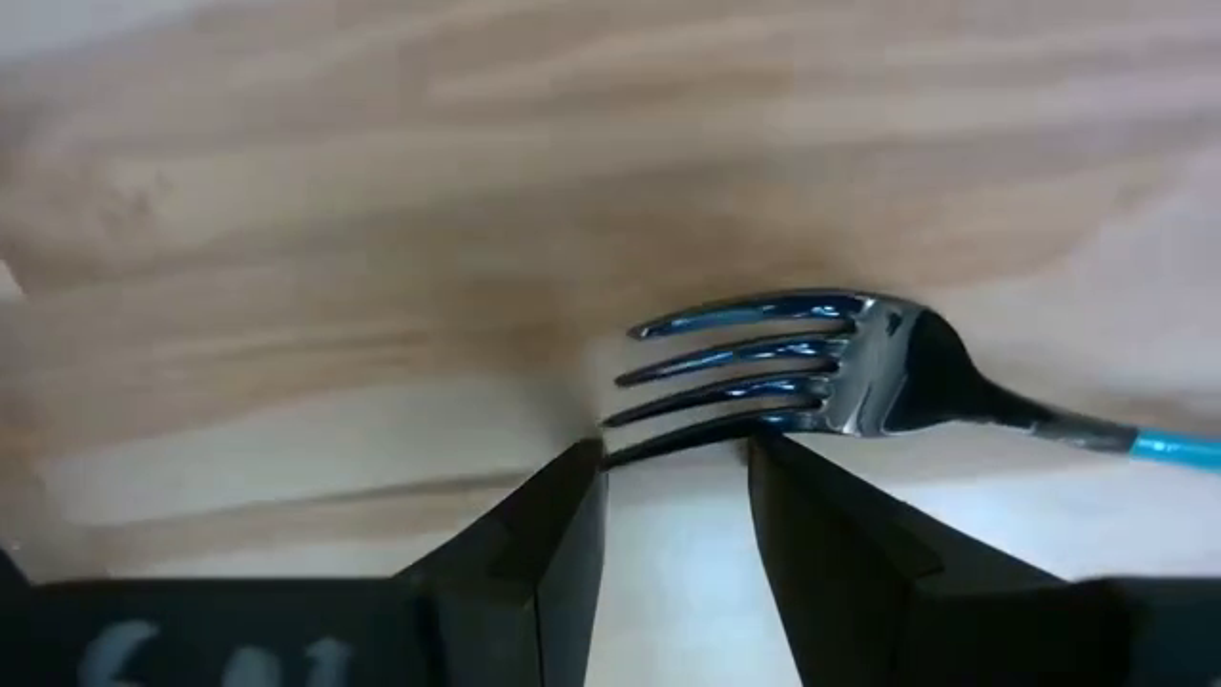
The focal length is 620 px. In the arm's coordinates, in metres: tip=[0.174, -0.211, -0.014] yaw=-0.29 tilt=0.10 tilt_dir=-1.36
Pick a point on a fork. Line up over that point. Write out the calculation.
Fork: pixel (891, 382)
Where the gripper would land: (673, 457)
Gap right in the picture ≈ 0.034 m
Gap up in the picture ≈ 0.016 m
Picture right, in the arm's axes = (cos(yaw), sin(yaw)) = (cos(-0.29), sin(-0.29)) = (0.958, -0.286)
Picture up, in the arm's axes = (-sin(yaw), cos(yaw)) = (0.286, 0.958)
Move = gap right × picture right + gap up × picture up = 0.034 × (0.958, -0.286) + 0.016 × (0.286, 0.958) = (0.037, 0.006) m
New position = tip + move = (0.174, -0.211) + (0.037, 0.006) = (0.211, -0.205) m
Distance to move = √(0.037² + 0.006²) = 0.037 m
Lined up before the move (within 0.02 m)? 0.037 ≥ 0.02, so no
